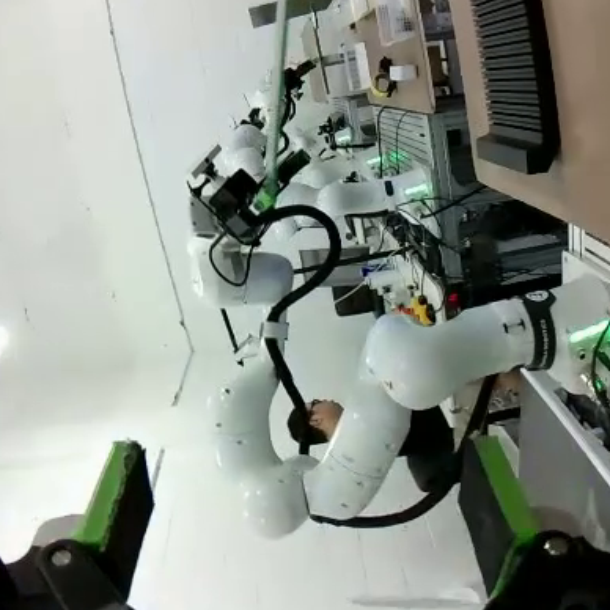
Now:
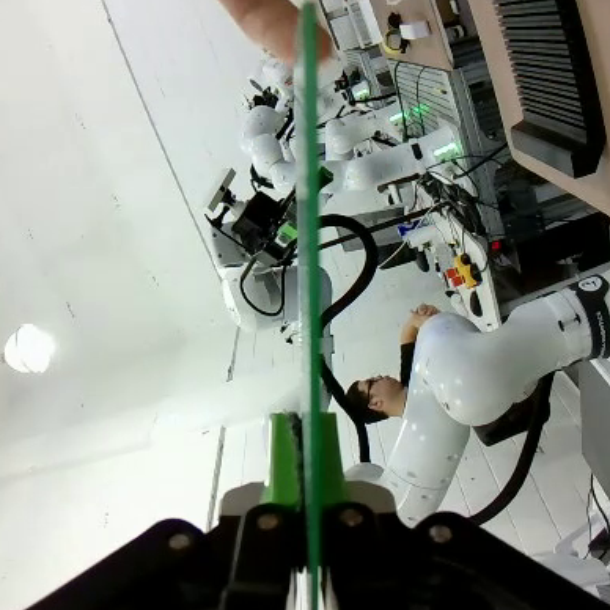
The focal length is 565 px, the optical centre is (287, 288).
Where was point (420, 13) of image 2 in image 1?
[411, 57]
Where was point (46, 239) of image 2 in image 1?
[15, 238]
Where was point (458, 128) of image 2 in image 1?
[431, 170]
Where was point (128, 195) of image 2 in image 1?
[101, 208]
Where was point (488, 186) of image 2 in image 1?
[452, 230]
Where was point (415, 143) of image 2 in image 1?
[388, 180]
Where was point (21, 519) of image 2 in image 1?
out of view
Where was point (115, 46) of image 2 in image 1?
[113, 59]
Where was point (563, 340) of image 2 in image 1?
[506, 342]
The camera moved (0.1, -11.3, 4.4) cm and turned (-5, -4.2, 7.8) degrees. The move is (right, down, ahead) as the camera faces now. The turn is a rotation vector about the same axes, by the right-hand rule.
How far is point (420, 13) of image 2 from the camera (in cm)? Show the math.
Match in image 1: (411, 57)
Lens distortion: too large to triangulate
Depth ≈ 158.0 cm
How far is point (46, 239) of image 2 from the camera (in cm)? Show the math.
Match in image 1: (15, 238)
Lens distortion: too large to triangulate
Depth ≈ 507.8 cm
